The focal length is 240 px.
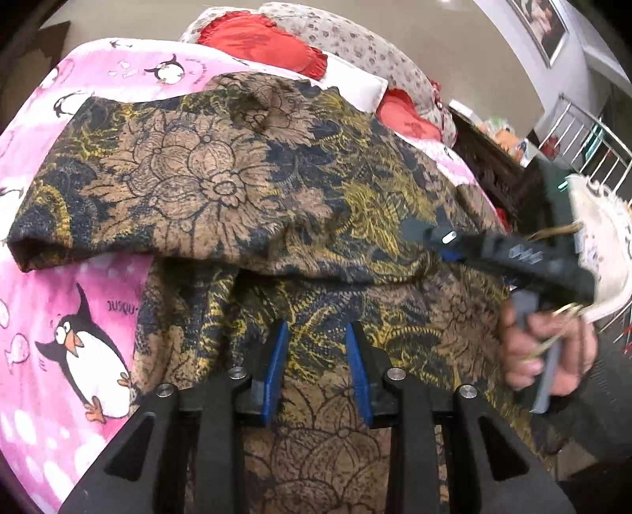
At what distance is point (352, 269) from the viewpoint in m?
0.155

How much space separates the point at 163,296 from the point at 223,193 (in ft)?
0.211

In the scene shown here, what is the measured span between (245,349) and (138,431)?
62 millimetres

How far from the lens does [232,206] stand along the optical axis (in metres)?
0.124

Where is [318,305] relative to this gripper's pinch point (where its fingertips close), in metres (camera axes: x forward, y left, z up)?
(0.004, -0.002, 0.013)

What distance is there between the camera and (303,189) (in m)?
0.172

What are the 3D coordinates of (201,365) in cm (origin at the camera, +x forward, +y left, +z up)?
(8.5, 4.6, -4.0)

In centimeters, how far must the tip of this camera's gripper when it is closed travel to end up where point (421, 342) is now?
7.4

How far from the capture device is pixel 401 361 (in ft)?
0.431

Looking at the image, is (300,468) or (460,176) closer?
(300,468)

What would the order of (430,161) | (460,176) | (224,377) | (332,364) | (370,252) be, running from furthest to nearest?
(460,176)
(430,161)
(370,252)
(332,364)
(224,377)

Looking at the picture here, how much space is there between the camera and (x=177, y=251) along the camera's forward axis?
9.9 centimetres

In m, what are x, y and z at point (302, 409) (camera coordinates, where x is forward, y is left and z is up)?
(0.099, 0.006, -0.066)

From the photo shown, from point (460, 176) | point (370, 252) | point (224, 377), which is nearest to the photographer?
point (224, 377)

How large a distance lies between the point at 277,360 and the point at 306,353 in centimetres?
3.1

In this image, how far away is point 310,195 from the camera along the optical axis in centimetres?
17.3

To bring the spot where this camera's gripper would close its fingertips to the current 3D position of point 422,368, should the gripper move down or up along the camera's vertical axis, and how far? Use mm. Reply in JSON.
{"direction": "down", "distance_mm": 30}

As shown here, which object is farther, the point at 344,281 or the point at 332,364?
the point at 344,281

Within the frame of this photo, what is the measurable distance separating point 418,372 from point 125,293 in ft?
0.543

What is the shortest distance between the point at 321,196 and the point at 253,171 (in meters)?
0.055

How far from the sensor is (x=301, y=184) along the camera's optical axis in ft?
0.571

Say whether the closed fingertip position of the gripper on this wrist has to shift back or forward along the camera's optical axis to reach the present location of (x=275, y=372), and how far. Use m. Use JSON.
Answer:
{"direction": "back", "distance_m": 0.048}

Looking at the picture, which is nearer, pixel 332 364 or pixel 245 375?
pixel 245 375

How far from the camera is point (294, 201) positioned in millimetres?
157

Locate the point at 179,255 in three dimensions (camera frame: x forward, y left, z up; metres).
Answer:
(0.100, 0.062, 0.005)

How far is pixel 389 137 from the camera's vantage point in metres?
0.311

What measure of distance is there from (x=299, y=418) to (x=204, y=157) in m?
0.155
